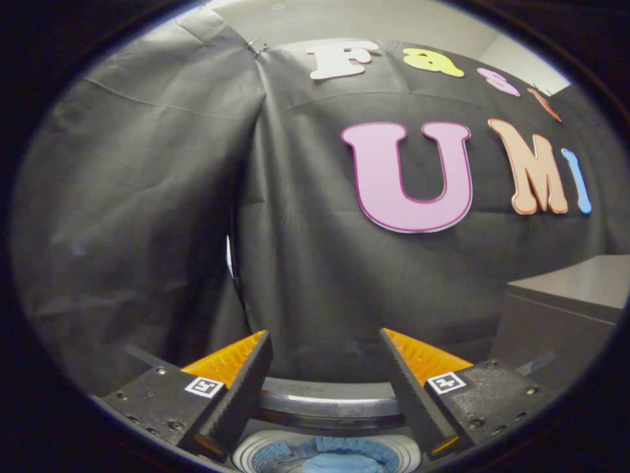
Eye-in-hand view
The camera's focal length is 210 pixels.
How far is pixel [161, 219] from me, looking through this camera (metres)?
0.252 metres
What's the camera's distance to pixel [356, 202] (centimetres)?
36.3 centimetres
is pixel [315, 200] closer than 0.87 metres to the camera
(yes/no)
yes
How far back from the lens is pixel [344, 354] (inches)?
13.0 inches
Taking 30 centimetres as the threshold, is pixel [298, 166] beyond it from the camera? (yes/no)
yes
